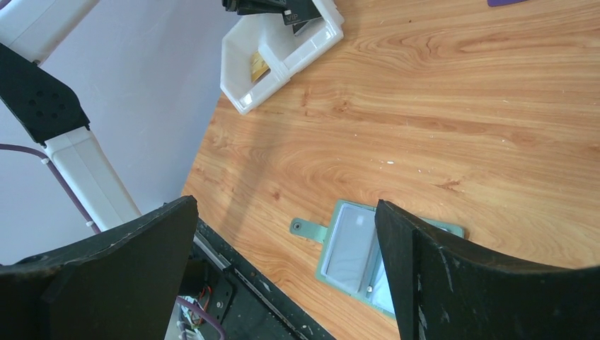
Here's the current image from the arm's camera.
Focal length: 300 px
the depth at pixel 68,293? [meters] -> 0.067 m
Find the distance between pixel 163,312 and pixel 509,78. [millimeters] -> 348 mm
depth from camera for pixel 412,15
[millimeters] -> 404 mm
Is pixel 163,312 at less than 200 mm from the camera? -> Yes
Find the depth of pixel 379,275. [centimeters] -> 31.8 cm
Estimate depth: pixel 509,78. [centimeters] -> 29.6 cm
